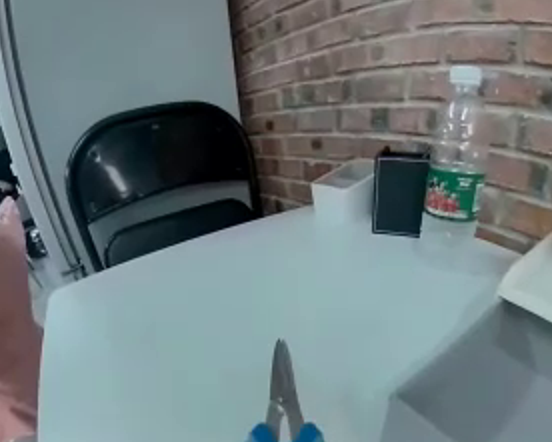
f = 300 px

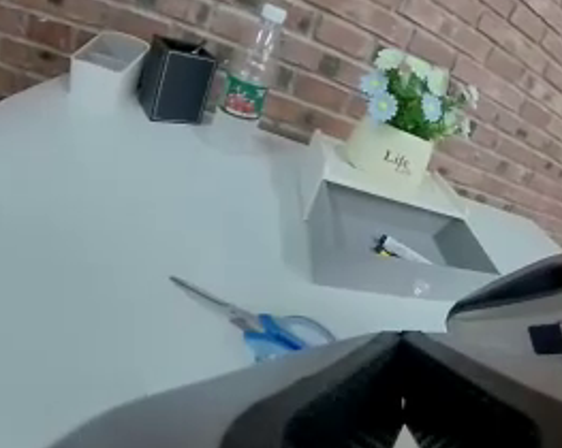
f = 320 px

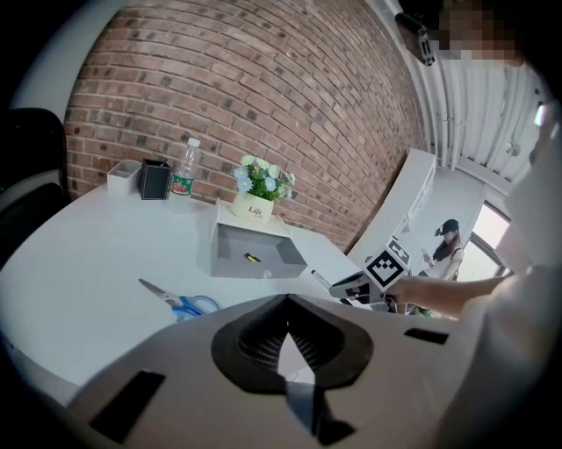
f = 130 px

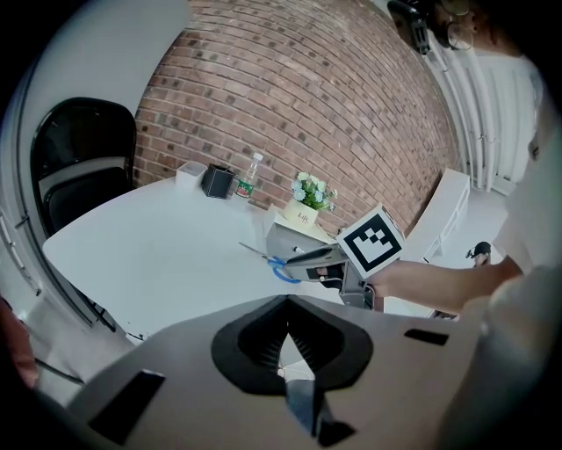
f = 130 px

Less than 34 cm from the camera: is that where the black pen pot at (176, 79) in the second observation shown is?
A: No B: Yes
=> A
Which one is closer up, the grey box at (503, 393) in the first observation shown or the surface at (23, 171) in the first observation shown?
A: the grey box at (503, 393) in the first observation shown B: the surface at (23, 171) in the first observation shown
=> A
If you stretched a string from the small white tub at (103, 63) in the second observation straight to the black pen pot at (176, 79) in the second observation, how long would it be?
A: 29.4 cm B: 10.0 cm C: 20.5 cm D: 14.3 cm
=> D
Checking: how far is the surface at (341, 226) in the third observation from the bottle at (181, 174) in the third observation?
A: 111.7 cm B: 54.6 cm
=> A
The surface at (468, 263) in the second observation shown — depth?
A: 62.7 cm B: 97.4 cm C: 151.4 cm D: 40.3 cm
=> D
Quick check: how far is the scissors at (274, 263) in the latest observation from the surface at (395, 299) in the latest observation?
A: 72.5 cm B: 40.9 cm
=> A
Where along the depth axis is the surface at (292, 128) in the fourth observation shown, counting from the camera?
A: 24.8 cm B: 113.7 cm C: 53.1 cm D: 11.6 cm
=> C
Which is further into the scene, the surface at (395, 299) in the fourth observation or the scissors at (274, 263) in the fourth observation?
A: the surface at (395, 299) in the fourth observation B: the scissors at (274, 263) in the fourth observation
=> A
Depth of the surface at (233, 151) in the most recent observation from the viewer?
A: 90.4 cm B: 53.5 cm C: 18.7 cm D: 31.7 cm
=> B
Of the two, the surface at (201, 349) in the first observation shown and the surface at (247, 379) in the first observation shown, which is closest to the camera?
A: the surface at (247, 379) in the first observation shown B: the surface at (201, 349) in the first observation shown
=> A
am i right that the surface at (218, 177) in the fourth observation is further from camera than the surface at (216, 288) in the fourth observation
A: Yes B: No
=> A
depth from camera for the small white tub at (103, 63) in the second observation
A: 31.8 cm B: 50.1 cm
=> B
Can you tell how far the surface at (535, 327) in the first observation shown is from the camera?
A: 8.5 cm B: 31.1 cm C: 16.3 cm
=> C
